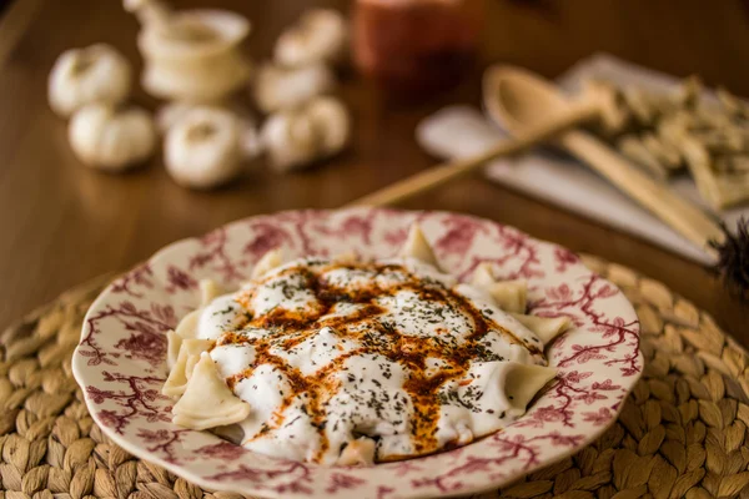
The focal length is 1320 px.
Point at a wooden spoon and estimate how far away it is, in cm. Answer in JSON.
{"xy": [478, 161], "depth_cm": 86.5}
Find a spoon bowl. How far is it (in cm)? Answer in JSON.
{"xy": [521, 99], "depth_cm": 94.4}
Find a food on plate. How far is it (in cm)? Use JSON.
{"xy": [357, 356], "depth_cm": 61.6}
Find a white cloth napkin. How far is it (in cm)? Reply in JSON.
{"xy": [568, 171], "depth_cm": 89.5}
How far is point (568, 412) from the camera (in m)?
0.604
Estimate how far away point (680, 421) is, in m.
0.672
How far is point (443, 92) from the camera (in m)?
1.016
